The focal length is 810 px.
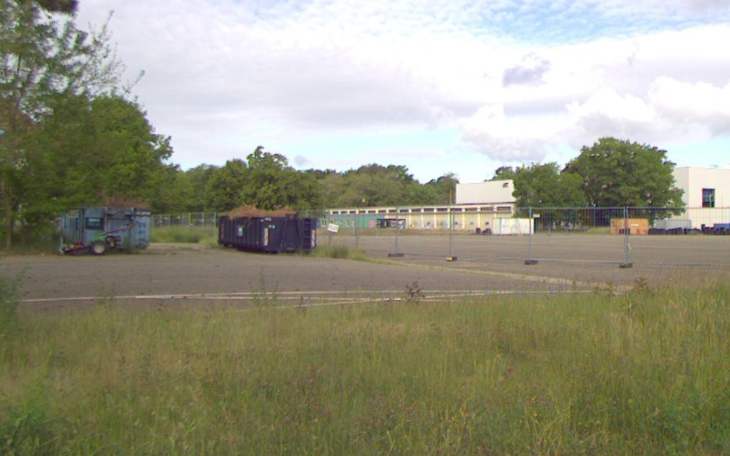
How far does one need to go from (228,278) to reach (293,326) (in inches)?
326

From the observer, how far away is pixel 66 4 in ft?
42.7

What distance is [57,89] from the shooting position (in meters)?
28.0

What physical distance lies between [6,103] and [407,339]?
25.9 m

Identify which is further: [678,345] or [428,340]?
[428,340]

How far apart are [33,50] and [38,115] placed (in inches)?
194

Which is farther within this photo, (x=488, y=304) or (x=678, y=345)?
(x=488, y=304)

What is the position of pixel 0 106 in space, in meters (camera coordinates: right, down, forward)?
(-13.68, -4.42, 31.82)

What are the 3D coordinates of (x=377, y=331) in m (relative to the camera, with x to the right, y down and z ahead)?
(0.14, 1.00, 8.14)

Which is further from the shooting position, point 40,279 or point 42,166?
point 42,166

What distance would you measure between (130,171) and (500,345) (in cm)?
7282

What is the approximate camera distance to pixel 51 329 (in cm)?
852

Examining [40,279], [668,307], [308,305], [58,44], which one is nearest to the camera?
[668,307]

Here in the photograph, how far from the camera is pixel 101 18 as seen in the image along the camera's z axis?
3078cm

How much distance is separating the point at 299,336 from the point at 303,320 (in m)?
0.93

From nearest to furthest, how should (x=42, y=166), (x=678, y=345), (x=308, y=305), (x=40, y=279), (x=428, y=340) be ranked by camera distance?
(x=678, y=345), (x=428, y=340), (x=308, y=305), (x=40, y=279), (x=42, y=166)

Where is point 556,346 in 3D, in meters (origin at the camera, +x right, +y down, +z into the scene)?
(1.90, 1.12, 7.90)

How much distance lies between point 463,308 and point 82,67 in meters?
26.8

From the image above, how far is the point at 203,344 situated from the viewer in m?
7.66

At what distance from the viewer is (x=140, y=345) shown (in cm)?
762

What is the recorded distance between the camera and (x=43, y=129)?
2777 centimetres

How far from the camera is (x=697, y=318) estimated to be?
772 cm

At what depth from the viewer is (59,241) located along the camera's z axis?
29.9 m
